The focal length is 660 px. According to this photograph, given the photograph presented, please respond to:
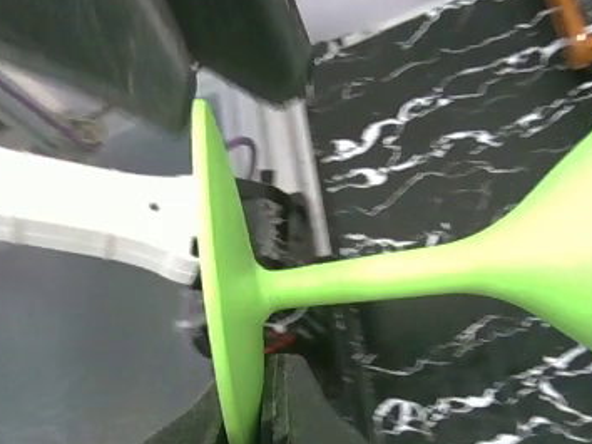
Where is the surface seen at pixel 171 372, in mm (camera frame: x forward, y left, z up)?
(593, 114, -138)

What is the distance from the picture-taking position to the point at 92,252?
0.443m

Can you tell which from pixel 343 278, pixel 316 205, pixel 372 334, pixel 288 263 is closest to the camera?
pixel 343 278

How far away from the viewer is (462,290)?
0.130m

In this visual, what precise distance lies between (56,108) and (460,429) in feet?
1.868

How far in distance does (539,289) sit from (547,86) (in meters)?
0.490

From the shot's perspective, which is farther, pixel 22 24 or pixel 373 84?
pixel 373 84

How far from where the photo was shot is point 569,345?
0.462m

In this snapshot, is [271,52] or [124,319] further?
[124,319]

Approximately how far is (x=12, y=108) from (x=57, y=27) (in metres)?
0.656

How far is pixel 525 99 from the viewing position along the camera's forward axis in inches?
22.43

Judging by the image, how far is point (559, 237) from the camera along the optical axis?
0.397 ft

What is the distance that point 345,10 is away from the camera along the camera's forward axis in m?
0.710

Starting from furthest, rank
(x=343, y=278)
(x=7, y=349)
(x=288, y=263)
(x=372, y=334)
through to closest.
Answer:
1. (x=7, y=349)
2. (x=372, y=334)
3. (x=288, y=263)
4. (x=343, y=278)

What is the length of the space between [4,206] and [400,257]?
0.342m

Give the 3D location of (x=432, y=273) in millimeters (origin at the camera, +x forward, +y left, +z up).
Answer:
(128, -27, -10)

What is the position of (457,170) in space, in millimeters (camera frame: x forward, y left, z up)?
(566, -137, 43)

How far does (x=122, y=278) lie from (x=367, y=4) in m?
0.376

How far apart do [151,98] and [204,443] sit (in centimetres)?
6.5

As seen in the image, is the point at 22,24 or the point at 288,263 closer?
the point at 22,24

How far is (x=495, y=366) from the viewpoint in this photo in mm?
477

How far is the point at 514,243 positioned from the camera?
0.126 meters

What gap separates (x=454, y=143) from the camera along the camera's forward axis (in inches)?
22.80
